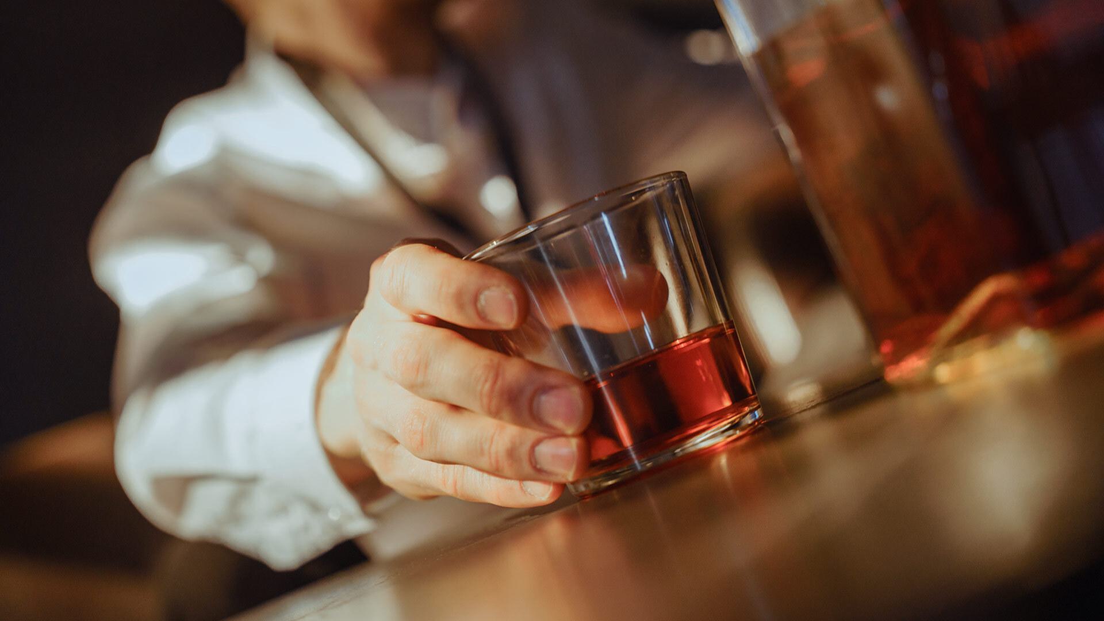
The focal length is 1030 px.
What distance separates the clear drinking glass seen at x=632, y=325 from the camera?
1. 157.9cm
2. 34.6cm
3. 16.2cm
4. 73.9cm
2.

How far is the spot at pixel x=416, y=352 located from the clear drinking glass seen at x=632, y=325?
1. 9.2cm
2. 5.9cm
1.

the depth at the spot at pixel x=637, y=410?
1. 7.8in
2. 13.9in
2.

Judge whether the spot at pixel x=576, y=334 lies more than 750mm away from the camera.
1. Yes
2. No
2.

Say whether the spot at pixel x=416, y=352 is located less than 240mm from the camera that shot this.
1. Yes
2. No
2.

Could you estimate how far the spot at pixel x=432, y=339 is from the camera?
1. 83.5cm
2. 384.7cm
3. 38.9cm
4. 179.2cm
3.

